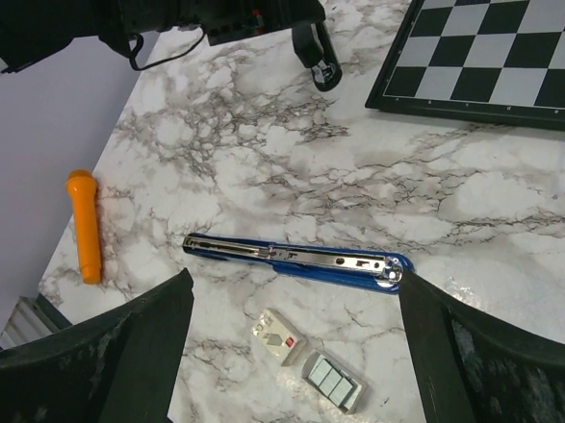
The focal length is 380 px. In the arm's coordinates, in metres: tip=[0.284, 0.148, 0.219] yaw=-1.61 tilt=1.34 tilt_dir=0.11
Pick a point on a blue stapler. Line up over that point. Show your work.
Blue stapler: at (375, 271)
Where the gripper would land: (431, 343)
Offset right in the picture ≈ -0.032 m
Offset up in the picture ≈ 0.060 m
Picture right, in the arm's axes = (cos(yaw), sin(yaw)) = (cos(-1.61), sin(-1.61)) = (-0.039, -0.999)
Picture up, in the arm's axes = (-sin(yaw), cos(yaw)) = (0.999, -0.039)
Move = offset right · picture right + offset up · picture up = -0.032 · (-0.039, -0.999) + 0.060 · (0.999, -0.039) = (0.061, 0.030) m
New position = tip + move = (0.284, 0.148) + (0.061, 0.030) = (0.345, 0.178) m
Distance to move = √(0.061² + 0.030²) = 0.068 m
Lined up to begin with (within 0.02 m)? 0.068 ≥ 0.02, so no
